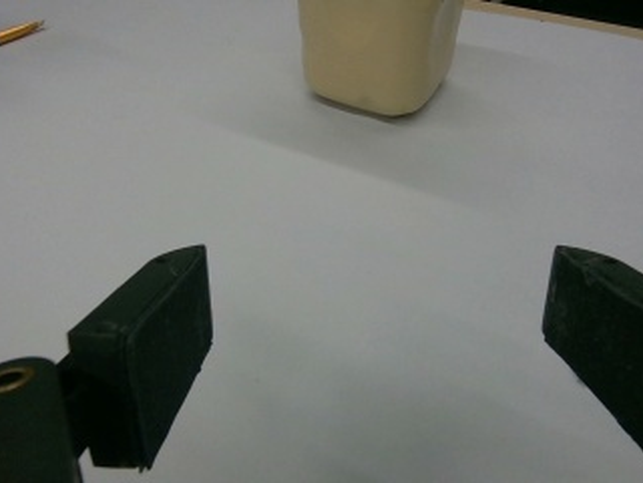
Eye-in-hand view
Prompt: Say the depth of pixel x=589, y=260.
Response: Maybe 3.4in.

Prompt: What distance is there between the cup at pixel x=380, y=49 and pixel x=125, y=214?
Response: Straight line: 6.3in.

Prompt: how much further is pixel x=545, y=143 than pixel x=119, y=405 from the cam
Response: 7.3in behind.

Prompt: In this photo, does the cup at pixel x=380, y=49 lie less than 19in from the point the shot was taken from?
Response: Yes.

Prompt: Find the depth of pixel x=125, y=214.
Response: It's roughly 8.8in from the lens.

